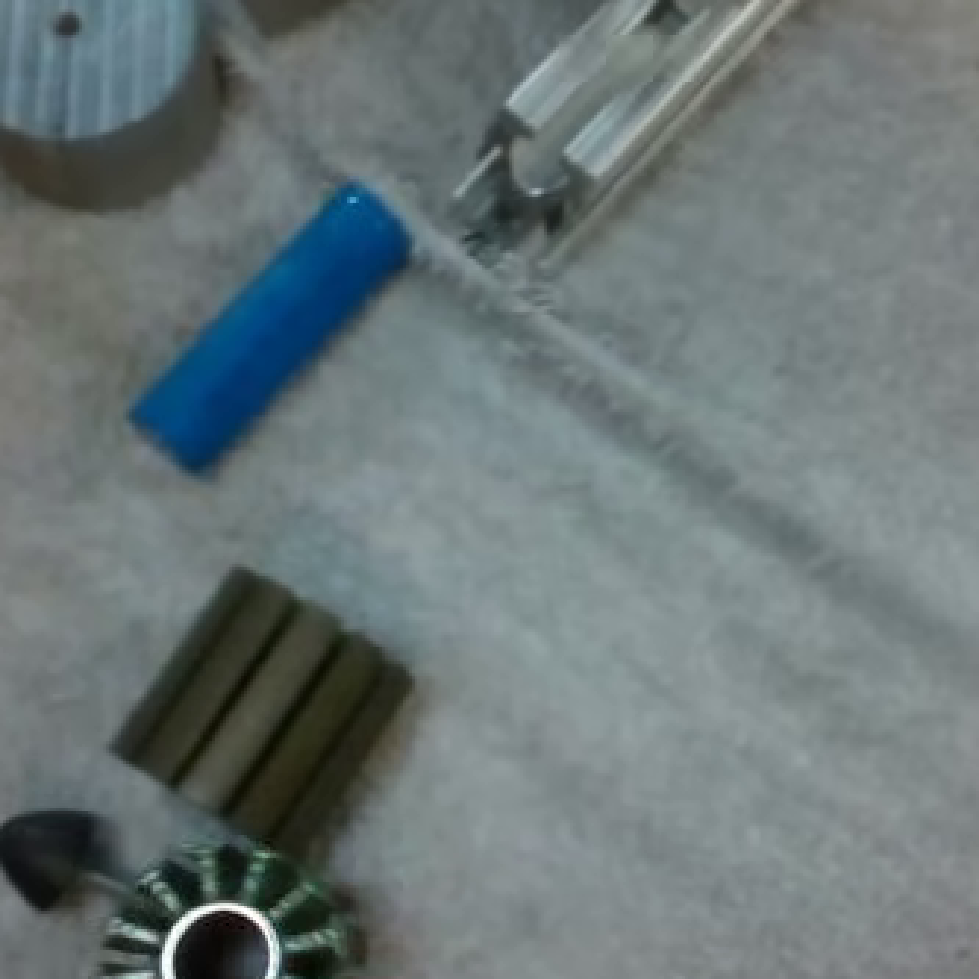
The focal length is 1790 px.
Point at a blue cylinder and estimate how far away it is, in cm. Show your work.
Pixel: (348, 254)
Edges: (162, 445), (388, 210)
Size in the image = √((388 - 162)² + (445 - 210)²) = 326 px
Actual size ≈ 6.5 cm
Distance = focal length × actual size / size in the image = 1790 × 6.5 / 326 = 35.7 cm
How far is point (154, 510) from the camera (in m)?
0.354
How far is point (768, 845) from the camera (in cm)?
34.8
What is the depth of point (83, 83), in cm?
34.1
